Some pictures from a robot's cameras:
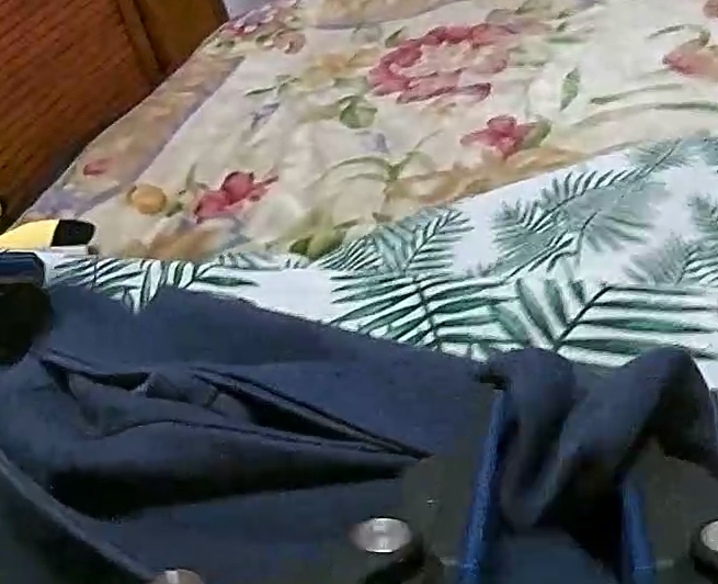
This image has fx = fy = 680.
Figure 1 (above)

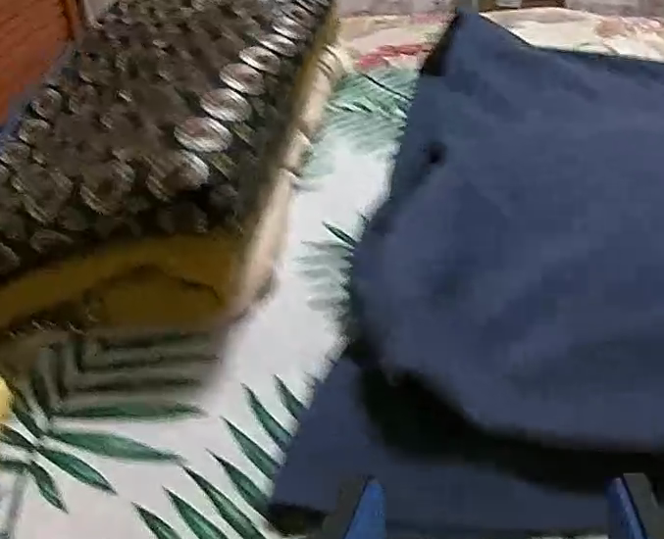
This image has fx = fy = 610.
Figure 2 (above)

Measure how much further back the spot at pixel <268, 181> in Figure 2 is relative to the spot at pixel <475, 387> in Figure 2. by 6.4 centimetres
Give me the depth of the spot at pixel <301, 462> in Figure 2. It's 15.0 centimetres away.
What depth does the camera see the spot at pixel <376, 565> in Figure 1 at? 7.9 centimetres, roughly.
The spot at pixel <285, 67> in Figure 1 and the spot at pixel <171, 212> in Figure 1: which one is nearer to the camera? It looks like the spot at pixel <171, 212> in Figure 1 is nearer.
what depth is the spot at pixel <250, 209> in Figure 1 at Roughly 88.2 centimetres from the viewpoint.
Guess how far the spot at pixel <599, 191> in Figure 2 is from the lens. The spot at pixel <599, 191> in Figure 2 sits about 19.1 centimetres away.
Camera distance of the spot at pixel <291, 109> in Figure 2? I'd estimate 24.4 centimetres.
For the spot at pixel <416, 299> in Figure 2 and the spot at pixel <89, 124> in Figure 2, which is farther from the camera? The spot at pixel <89, 124> in Figure 2, I'd say.
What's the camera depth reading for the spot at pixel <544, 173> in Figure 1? About 70.9 centimetres.
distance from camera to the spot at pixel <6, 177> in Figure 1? Its depth is about 108.8 centimetres.
